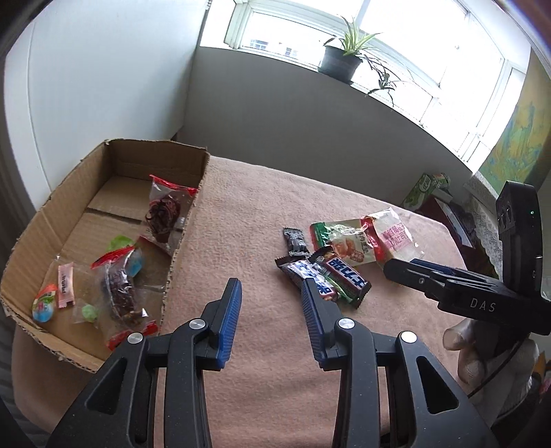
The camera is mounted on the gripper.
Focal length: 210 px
- the surface at column 139, row 276 depth estimate: 17.5 cm.
- the surface at column 384, row 136 depth estimate: 72.9 cm.
- the surface at column 220, row 365 depth estimate: 6.5 cm.
- the surface at column 318, row 164 depth estimate: 83.8 cm.
- the surface at column 122, row 258 depth estimate: 15.0 cm.
- the surface at column 312, row 298 depth estimate: 9.5 cm.
- depth to the surface at column 138, row 260: 16.5 cm.
- Euclidean the surface at column 138, row 260–the surface at column 318, row 164: 79.9 cm.
